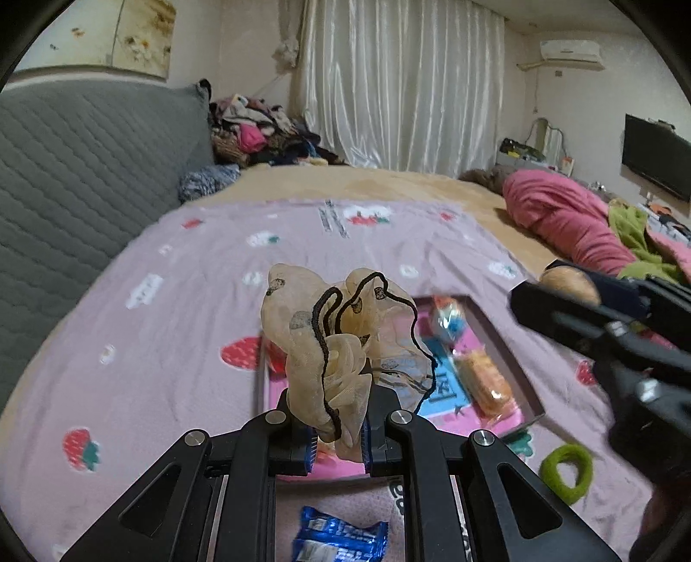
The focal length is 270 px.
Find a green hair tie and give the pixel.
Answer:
(566, 471)

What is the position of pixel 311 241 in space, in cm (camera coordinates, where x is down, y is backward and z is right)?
(-11.4, -54.7, -6.3)

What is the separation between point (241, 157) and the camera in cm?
132.7

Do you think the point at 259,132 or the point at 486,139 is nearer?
the point at 259,132

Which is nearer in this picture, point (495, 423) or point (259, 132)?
point (495, 423)

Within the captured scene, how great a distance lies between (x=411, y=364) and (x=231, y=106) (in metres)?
1.951

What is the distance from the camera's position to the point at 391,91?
73.90 inches

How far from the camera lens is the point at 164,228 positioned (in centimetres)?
58.1

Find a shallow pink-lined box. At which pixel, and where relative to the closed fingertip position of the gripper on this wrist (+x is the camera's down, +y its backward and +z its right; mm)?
(514, 363), offset (52, -152, 222)

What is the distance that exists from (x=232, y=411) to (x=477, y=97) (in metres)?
3.226

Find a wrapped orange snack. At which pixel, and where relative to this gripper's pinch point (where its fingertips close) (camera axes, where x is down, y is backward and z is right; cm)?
[486,383], offset (6.3, -12.7, 16.3)

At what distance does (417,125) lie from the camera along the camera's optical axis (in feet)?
6.950

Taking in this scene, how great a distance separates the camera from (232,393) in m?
0.264

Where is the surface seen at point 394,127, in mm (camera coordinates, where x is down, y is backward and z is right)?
(-1565, -2092, 497)

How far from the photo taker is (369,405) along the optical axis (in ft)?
0.285

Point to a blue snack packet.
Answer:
(341, 541)

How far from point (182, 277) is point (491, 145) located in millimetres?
3240

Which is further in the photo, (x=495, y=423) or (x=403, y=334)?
(x=495, y=423)

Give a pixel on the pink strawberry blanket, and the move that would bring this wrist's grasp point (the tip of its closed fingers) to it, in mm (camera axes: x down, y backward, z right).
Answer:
(173, 346), offset (32, -170, -223)

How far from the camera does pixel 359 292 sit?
115mm

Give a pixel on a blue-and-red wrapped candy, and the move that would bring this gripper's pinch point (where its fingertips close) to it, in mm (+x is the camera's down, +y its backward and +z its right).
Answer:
[447,320], offset (-4, -186, 133)

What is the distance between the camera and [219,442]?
68 millimetres

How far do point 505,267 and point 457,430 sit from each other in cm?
42.4
